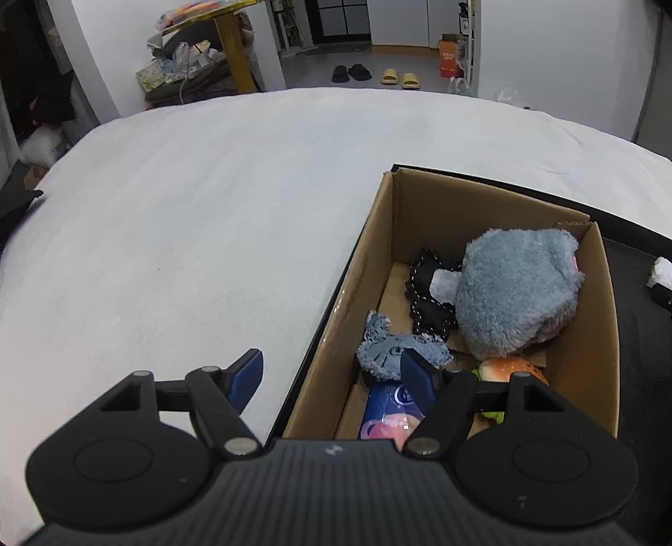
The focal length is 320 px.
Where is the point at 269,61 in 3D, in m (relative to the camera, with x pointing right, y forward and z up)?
(-0.322, 1.317, 1.118)

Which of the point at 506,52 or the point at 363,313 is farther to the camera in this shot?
the point at 506,52

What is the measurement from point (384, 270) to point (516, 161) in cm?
27.5

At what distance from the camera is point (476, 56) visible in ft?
3.224

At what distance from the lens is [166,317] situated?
26.1 centimetres

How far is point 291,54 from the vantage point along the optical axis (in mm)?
2208

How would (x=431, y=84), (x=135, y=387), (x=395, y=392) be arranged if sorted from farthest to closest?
(x=431, y=84)
(x=395, y=392)
(x=135, y=387)

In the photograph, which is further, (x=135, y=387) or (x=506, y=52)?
(x=506, y=52)

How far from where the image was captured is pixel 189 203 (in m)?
0.365

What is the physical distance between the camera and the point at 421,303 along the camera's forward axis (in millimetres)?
202

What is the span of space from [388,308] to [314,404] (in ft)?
0.367

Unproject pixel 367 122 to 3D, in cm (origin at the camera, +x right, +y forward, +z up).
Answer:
(5.3, 42.4, 23.1)

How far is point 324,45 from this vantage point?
227.0 cm

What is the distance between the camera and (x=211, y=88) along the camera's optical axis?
1034 mm

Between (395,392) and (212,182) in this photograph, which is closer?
(395,392)

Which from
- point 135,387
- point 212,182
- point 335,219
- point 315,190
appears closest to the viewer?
point 135,387

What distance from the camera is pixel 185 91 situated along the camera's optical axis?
97.3 cm

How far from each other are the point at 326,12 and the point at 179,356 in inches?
119.86

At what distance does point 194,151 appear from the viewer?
1.507ft

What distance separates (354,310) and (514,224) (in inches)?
4.51

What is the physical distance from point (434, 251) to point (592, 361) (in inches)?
5.23

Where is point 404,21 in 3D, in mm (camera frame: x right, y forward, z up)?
(522, 1642, 1837)

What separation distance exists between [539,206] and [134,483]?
21.1cm
